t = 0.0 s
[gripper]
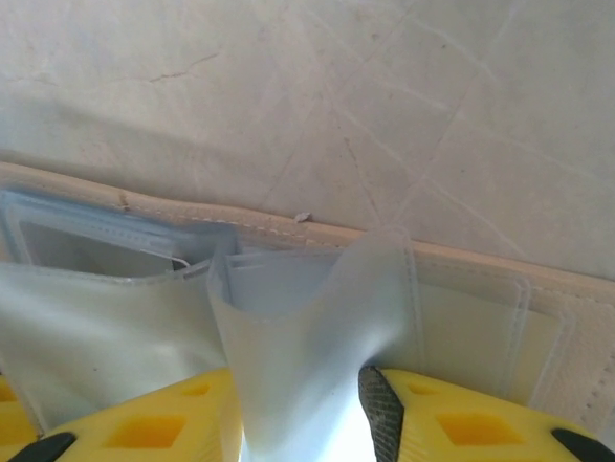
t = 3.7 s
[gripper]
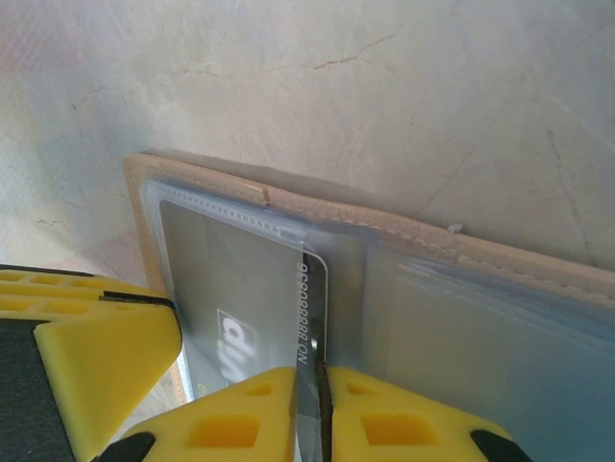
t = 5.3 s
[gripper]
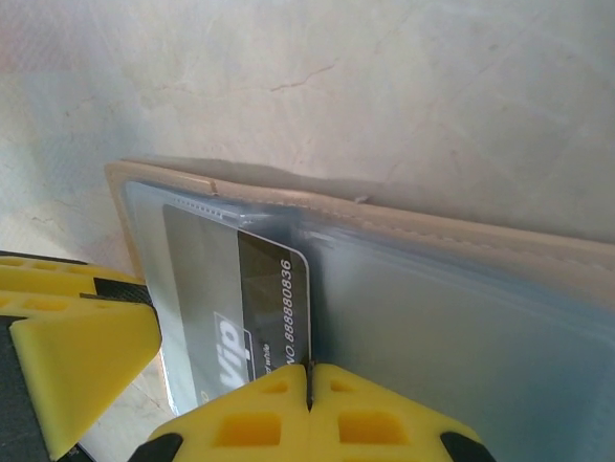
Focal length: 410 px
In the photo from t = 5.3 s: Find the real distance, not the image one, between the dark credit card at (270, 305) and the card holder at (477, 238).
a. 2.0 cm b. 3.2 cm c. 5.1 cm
c.

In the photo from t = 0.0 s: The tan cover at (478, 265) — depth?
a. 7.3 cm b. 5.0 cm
a.

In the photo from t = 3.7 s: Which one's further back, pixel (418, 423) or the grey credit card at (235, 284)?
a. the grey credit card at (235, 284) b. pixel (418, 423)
a.

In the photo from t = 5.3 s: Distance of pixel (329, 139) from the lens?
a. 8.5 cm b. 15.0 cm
a.

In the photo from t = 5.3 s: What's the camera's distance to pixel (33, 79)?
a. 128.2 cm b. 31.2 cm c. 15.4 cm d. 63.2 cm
c.

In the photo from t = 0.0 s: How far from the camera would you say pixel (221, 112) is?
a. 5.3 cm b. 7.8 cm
b.

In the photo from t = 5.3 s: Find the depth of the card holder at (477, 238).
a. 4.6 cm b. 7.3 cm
b.

